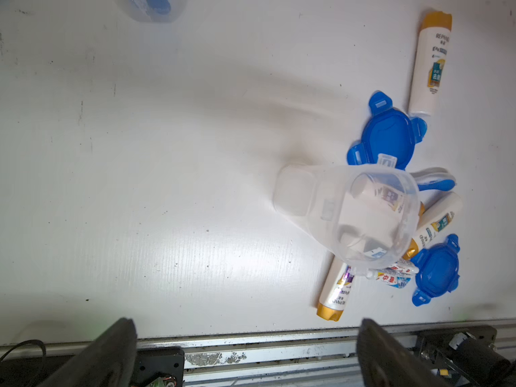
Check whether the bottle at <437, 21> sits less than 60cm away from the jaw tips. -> yes
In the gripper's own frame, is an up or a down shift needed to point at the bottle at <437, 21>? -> up
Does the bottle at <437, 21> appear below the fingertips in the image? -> no
